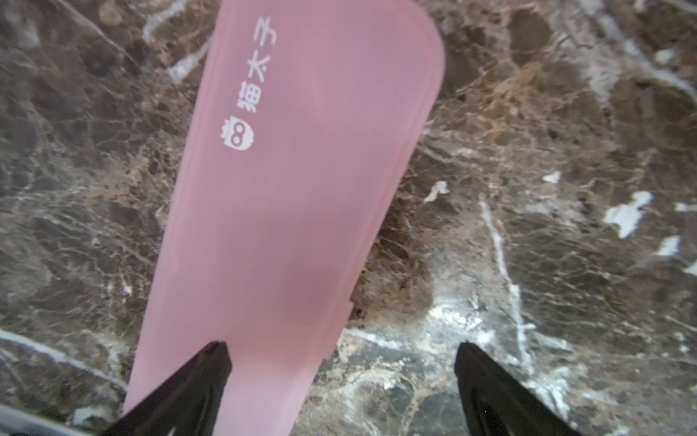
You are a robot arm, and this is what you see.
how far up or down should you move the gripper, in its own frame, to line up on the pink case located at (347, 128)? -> 0.076 metres up
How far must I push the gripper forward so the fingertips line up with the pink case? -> 0.024 metres
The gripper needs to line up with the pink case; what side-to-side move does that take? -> 0.002 metres to the right
